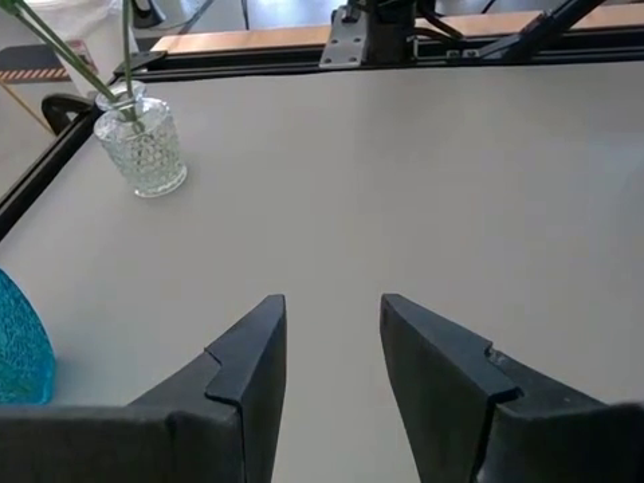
**Question:** Ranking the spot at x=247, y=95 and the spot at x=591, y=350 by distance from the camera, which comes out farther?
**Answer:** The spot at x=247, y=95

**Question:** The spot at x=28, y=126 is how far from the camera?
**Answer:** 2314 mm

**Question:** In this picture, how far from the camera is the spot at x=196, y=179?
**Answer:** 434 mm

**Question:** Depth to the spot at x=63, y=411, please.
**Answer:** 34 mm

**Question:** distance camera the spot at x=242, y=333
**Answer:** 80 mm

